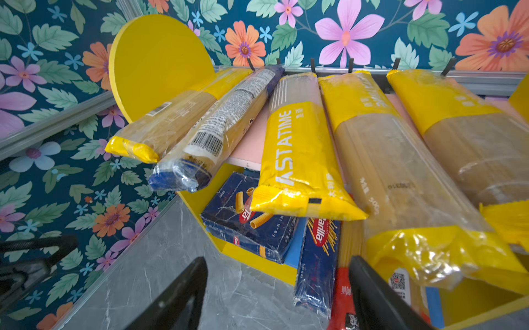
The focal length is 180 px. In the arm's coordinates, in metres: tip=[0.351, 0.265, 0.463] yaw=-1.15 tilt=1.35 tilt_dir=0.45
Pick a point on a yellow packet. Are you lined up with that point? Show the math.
Yellow packet: pixel (300, 189)
Where the gripper would land, going straight down: (277, 274)
Error right in the picture: about 0.018 m
Error up in the picture: about 0.054 m
Picture right, in the arm's axes = (cos(yaw), sin(yaw)) = (cos(-1.15), sin(-1.15)) = (0.408, -0.913)
Picture up, in the arm's axes = (-sin(yaw), cos(yaw)) = (0.913, 0.408)
Move = error right * picture right + error up * picture up = 0.018 * (0.408, -0.913) + 0.054 * (0.913, 0.408) = (0.057, 0.006) m
Target = tip + move = (0.351, 0.265) + (0.057, 0.006) = (0.408, 0.271) m
Length of the move = sqrt(0.057^2 + 0.006^2) = 0.057 m
Lined up (within 0.02 m)? 0.057 >= 0.02, so no
